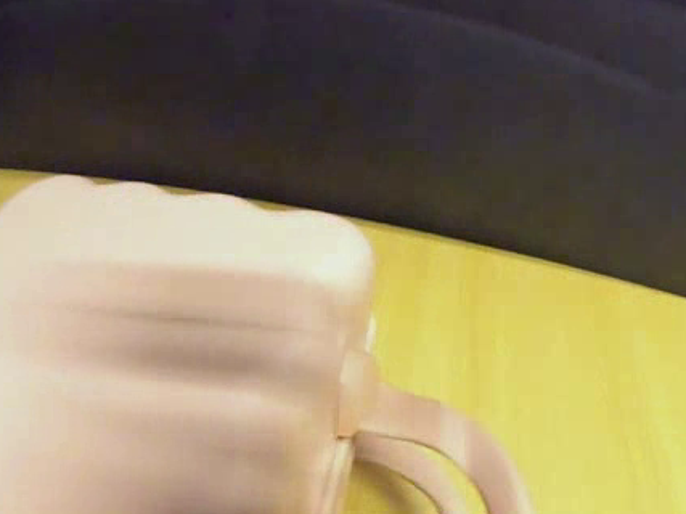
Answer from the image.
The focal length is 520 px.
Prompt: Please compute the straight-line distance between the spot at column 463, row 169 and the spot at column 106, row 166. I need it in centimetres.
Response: 37.8

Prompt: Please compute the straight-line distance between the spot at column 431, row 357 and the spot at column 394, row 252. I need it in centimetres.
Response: 15.8

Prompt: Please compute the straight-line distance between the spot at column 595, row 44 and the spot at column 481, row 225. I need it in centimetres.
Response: 22.2

